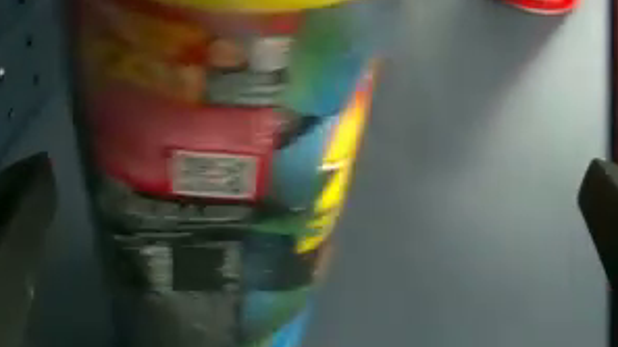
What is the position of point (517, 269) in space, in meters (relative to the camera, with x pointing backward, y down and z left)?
(-0.308, 0.043, -0.092)

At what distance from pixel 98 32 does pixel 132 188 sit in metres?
0.038

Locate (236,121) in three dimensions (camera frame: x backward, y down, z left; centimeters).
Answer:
(-11.9, -0.9, 1.3)

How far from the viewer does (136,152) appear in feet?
0.422

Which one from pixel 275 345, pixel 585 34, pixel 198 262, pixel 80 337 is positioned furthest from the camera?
pixel 585 34

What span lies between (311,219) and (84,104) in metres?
0.055

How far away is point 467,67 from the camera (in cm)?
39.2

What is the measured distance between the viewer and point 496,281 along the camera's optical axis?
0.994ft

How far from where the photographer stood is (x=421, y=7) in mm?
425

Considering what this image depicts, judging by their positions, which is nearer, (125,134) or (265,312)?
(125,134)

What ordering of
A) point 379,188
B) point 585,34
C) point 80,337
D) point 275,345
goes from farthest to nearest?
point 585,34
point 379,188
point 80,337
point 275,345

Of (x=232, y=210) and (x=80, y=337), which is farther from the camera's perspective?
(x=80, y=337)

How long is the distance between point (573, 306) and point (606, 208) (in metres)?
0.194

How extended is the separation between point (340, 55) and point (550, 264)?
23.0 cm

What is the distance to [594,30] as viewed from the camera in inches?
16.78

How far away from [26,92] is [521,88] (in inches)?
10.30

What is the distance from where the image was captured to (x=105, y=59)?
0.375ft

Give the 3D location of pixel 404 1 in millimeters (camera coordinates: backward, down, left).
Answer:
(-429, -105, -58)

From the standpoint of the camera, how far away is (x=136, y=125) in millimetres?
123

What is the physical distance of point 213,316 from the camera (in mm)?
175

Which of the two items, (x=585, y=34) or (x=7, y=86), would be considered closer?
(x=7, y=86)

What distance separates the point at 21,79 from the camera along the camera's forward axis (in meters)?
0.324

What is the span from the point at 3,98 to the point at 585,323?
27.9cm
